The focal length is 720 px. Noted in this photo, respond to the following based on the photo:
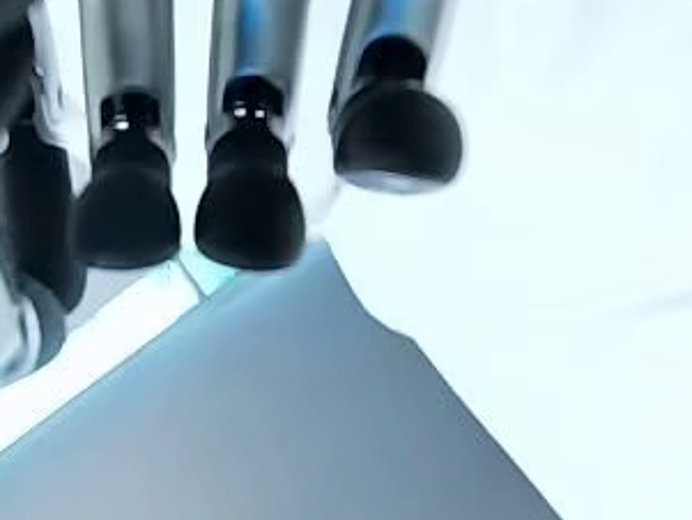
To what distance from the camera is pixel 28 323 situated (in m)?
0.12

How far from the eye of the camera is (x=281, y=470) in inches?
53.10

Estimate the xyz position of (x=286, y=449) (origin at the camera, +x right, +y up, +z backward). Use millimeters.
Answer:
(-110, -347, -1352)

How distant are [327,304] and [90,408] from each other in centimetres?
48.7

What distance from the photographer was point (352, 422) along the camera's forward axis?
136.9 centimetres

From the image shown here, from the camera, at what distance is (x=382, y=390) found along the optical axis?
1.38 meters

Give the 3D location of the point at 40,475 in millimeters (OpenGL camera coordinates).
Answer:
(-568, -410, -1292)

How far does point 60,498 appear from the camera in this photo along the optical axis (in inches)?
50.97

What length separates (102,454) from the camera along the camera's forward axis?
1.31 metres

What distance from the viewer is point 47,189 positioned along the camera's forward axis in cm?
15.6

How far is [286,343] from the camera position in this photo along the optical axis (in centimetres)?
136.5

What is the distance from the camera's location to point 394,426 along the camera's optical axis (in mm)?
1376

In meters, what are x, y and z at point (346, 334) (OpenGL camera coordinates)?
(-0.003, -0.137, -1.379)
